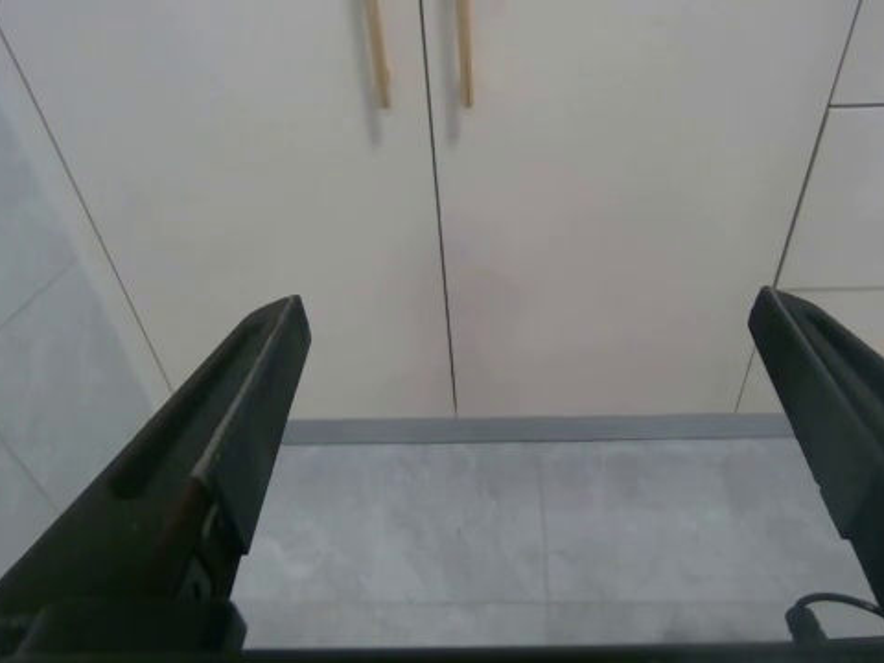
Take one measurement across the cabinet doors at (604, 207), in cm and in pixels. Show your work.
Physical span ≈ 41.1 cm
Edges: (441, 207), (790, 207)
Apparent span = 790 − 441 = 349 px
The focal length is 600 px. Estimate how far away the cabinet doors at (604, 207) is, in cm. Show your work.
Depth = focal length × physical span / apparent span = 600 × 41.1 / 349 = 70.7 cm
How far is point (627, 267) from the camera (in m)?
0.75
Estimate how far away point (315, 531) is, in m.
0.90
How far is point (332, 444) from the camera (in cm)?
100.9
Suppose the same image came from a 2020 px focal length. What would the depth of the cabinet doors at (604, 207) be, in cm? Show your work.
Depth = focal length × physical span / apparent span = 2020 × 41.1 / 349 = 237.9 cm
